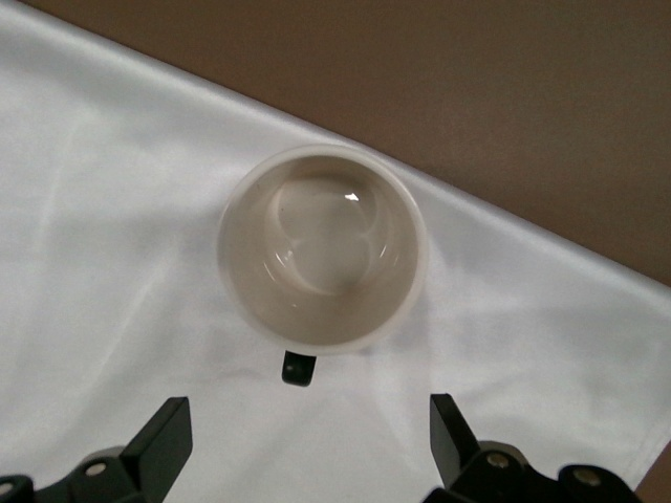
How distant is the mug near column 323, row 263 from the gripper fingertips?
I'd put it at 0.112 meters.
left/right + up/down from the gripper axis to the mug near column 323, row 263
It's 0.002 meters to the right and 0.041 meters up.
